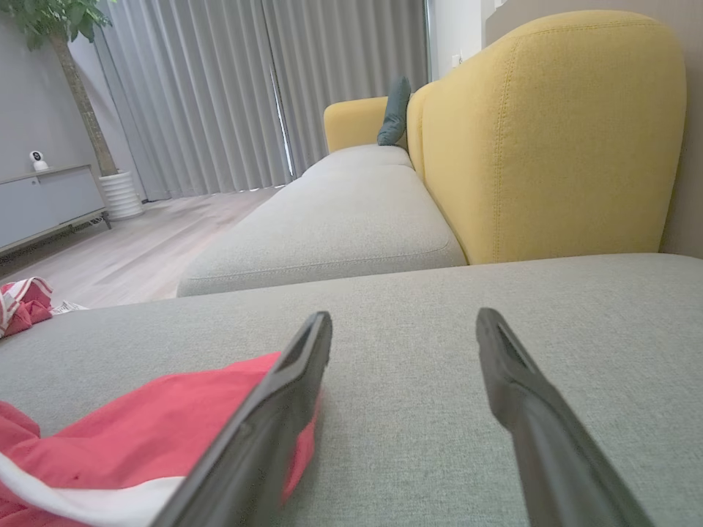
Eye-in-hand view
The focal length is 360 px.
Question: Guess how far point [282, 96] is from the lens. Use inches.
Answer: About 143.7 inches.

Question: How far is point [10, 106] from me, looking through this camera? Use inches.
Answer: It's 108.6 inches away.

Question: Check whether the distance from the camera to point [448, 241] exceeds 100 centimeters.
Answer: no

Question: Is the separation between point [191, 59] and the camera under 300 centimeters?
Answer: no

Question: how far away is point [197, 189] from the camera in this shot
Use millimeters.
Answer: Somewhere near 4043 millimeters.

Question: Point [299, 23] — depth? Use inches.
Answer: I'd say 134.5 inches.

